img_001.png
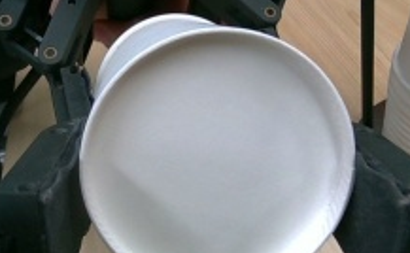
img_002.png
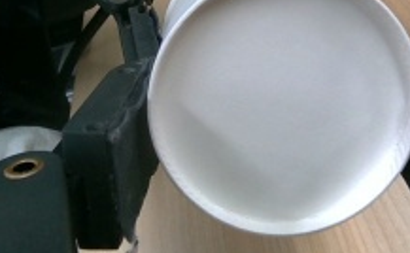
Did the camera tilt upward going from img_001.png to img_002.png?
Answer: no
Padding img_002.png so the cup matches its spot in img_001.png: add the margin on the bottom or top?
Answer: top
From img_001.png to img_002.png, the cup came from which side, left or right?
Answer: left
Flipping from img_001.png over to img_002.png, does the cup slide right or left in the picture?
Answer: right
